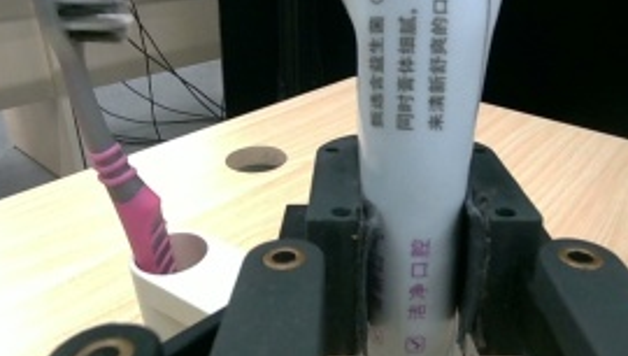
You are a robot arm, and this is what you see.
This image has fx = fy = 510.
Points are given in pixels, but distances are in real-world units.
distance point x=624, y=63 and point x=266, y=217 -> 88.8 centimetres
Give me the range from the camera to point x=210, y=222. -> 33.7 centimetres
What is the distance between the camera and point x=345, y=296? -> 8.0 centimetres
